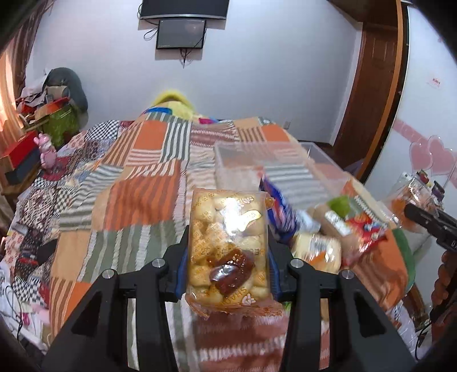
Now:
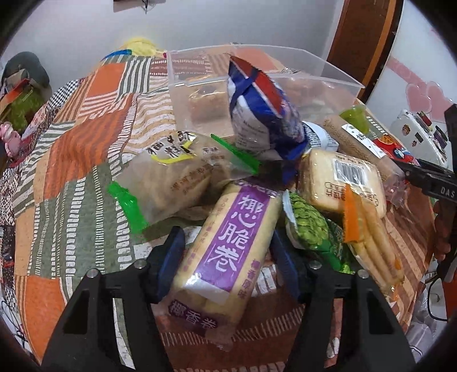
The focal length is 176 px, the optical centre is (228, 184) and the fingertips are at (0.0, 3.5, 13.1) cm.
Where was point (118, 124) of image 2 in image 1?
[173, 191]
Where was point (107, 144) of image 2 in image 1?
[169, 207]
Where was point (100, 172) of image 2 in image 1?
[166, 226]
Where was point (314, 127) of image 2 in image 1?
[304, 216]
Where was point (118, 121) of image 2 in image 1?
[173, 188]
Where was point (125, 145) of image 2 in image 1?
[184, 212]
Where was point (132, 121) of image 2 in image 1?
[185, 192]
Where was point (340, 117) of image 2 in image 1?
[326, 205]
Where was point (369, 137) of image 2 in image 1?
[346, 218]
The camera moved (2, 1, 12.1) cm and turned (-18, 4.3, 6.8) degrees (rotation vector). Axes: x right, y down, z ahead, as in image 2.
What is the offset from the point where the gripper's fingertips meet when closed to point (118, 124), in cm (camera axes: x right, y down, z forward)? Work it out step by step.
In image 1: (173, 191)
Lens distortion: too large to triangulate
Depth ≈ 21.4 cm
Right of the camera ≈ -16.5 cm
Down from the camera ≈ -9.0 cm
From the fingertips = (right, down, depth) - fingertips = (-16.5, -9.0, 21.4) - (0.0, 3.5, 13.1) = (-16.5, -12.5, 8.3) cm
If I closed now, would that point be between the fingertips? no
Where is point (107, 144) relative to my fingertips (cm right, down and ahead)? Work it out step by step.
In image 1: (169, 207)
Lens distortion: too large to triangulate
Depth ≈ 17.2 cm
Right of the camera ≈ -14.7 cm
Down from the camera ≈ -4.9 cm
From the fingertips = (right, down, depth) - fingertips = (-14.7, -4.9, 17.2) - (0.0, 3.5, 13.1) = (-14.7, -8.4, 4.1) cm
If I closed now, would that point be between the fingertips? no
